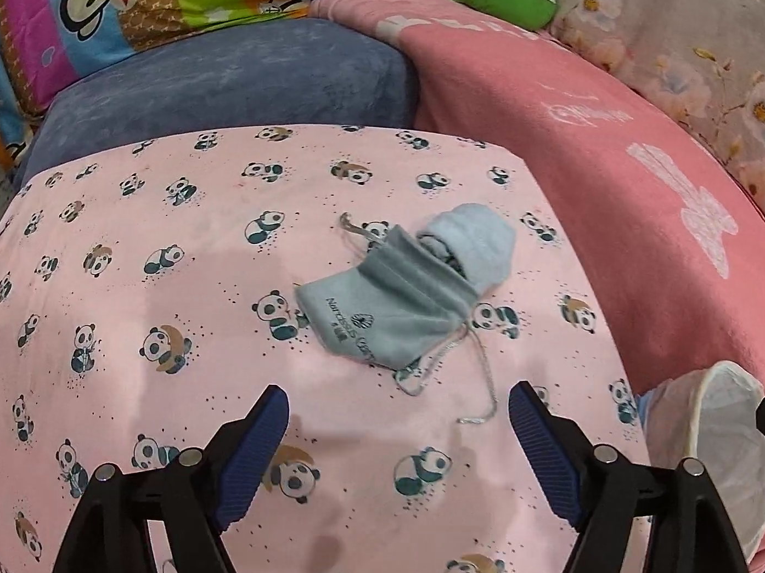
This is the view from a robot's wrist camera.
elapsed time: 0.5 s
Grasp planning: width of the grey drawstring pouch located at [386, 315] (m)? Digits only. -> 0.072
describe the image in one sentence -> A two-jawed gripper is over a pink panda-print surface where a grey-green drawstring pouch lies with something pale blue poking out of its opening, with covered seating behind and to the right.
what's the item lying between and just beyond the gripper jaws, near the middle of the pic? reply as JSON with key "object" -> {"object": "drawstring pouch"}
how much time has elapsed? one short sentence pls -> 0.5 s has elapsed.
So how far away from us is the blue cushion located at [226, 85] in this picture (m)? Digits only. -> 0.372
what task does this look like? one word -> Bagging
